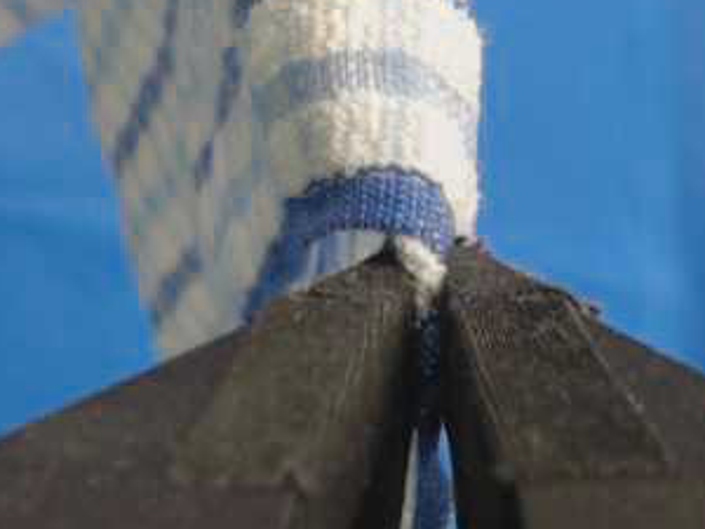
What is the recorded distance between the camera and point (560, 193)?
1.823 feet

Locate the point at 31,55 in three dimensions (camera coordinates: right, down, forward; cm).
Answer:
(-12.4, -8.1, 58.2)

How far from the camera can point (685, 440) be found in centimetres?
9.8

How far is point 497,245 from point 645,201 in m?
0.060

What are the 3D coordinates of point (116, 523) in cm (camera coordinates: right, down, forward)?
(-1.4, 1.5, 9.1)

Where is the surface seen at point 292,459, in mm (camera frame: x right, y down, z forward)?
(-4, 13, 98)

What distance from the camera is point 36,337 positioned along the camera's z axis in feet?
1.724

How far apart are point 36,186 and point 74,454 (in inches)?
18.50

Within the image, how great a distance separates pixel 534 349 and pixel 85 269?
432 mm

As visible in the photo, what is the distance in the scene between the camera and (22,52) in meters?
0.583

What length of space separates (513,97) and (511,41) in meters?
0.027

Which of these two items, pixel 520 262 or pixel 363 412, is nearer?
pixel 363 412

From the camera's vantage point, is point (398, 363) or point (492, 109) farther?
point (492, 109)

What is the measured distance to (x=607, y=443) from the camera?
0.325 ft

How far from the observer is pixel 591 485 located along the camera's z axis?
0.093 meters

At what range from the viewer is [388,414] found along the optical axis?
13.2 cm

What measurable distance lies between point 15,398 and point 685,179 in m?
0.256

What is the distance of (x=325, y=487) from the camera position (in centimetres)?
9.9

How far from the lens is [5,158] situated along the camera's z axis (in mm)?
561

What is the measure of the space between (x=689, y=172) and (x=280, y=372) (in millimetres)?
468
